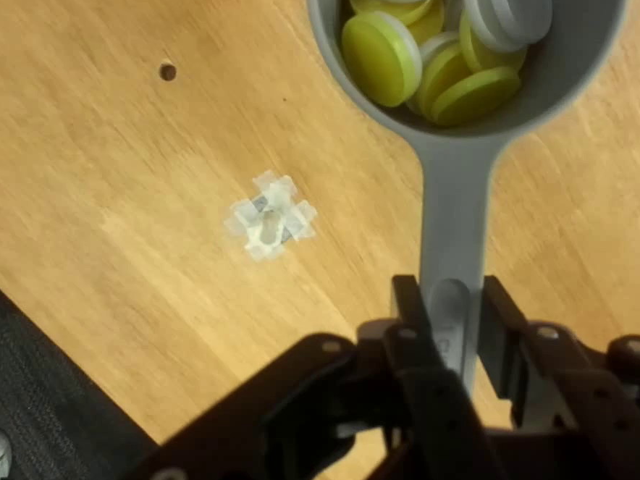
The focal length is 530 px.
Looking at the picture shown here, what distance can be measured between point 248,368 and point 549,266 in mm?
211

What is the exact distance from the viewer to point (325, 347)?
0.12 meters

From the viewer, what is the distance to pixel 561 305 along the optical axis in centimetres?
35.9

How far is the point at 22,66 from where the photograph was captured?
0.949ft

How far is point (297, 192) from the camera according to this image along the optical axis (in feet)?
1.05

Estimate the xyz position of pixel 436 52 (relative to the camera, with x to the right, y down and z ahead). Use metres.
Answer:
(0.038, -0.061, 0.171)

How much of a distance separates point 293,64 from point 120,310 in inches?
6.95

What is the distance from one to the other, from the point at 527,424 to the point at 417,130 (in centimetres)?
8.0

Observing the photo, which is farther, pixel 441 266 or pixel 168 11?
pixel 168 11

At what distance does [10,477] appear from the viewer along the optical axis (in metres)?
1.10

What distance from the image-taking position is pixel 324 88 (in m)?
0.31

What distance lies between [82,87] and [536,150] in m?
0.27

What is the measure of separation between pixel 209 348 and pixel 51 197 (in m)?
0.13

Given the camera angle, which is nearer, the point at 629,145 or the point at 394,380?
the point at 394,380

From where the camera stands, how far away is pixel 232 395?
0.341 ft

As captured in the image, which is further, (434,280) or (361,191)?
(361,191)

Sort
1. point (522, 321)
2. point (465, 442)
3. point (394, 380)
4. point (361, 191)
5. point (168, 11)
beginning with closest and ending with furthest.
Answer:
point (465, 442) → point (394, 380) → point (522, 321) → point (168, 11) → point (361, 191)

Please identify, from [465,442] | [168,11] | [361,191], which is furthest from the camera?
[361,191]

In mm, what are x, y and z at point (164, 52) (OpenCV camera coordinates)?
(-84, -102, 296)

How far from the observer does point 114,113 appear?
30.0 cm

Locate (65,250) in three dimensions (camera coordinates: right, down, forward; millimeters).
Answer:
(-145, 6, 311)

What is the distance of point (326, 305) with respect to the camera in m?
0.34

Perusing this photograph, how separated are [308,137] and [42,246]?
0.16 metres
